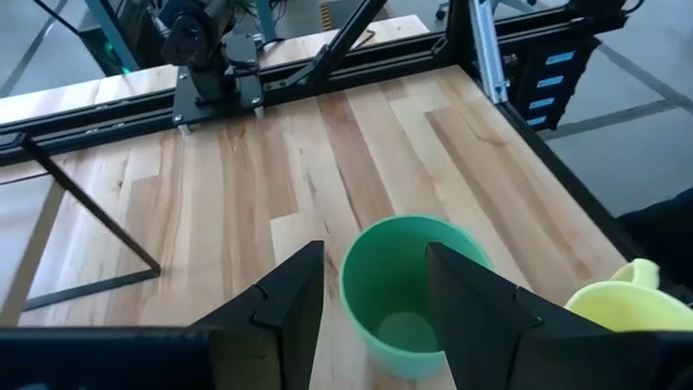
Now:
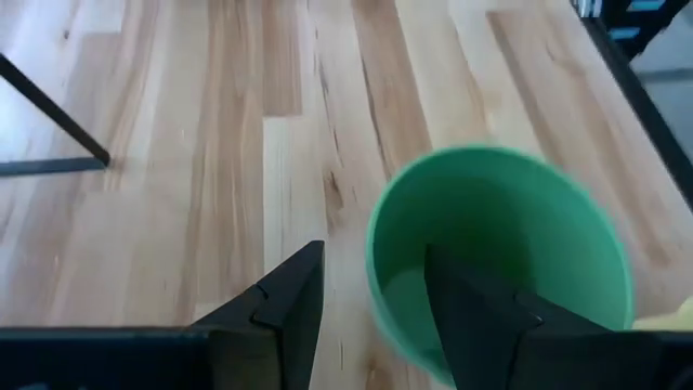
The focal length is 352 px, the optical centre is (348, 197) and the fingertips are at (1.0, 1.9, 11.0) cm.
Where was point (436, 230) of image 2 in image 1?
[399, 279]
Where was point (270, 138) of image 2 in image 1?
[276, 234]
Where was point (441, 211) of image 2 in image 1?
[397, 263]
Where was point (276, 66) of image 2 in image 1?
[275, 180]
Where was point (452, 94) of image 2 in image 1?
[407, 178]
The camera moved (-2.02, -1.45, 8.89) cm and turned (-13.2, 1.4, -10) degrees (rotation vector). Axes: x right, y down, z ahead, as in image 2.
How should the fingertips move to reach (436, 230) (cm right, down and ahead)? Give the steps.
Same point in image 1: (399, 279)
Lens distortion: small
Without the rotation = (399, 279) rotated by (13.2, -1.4, 10) degrees = (381, 203)
Disparity in x = 381 - 436 = -55 px
Pixels from centre = 381 - 348 = 33 px
Depth = (focal length * move right - pixels from centre * move ahead) / disparity = (352 * (-2.02) - 33 * 8.89) / (-55) = (-711.04 - 293.37) / (-55) = -1004.41 / (-55) = 18.3 cm
Right of the camera = (x - centre x) * depth / focal length = (436 - 348) * 18.3 / 352 = 4.6 cm
Down from the camera = (y - centre y) * depth / focal length = (230 - 197) * 18.3 / 352 = 1.7 cm
From the fingertips = (right, down, depth) - fingertips = (4.6, 1.7, 18.3) - (1.0, 1.9, 11.0) = (3.6, -0.2, 7.3) cm
Would closing now pinch that exact spot? no
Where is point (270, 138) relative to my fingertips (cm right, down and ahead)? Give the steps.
Same point in image 1: (276, 234)
Lens distortion: small
Without the rotation = (276, 234) rotated by (13.2, -1.4, 10) degrees = (268, 139)
Disparity in x = 268 - 270 = -2 px, too small to triangulate
Depth ~ 27.8 cm
Right of the camera = (x - centre x) * depth / focal length = (270 - 348) * 27.8 / 352 = -6.2 cm
Down from the camera = (y - centre y) * depth / focal length = (138 - 197) * 27.8 / 352 = -4.7 cm
From the fingertips = (right, down, depth) - fingertips = (-6.2, -4.7, 27.8) - (1.0, 1.9, 11.0) = (-7.2, -6.6, 16.8) cm
Would closing now pinch that exact spot? no
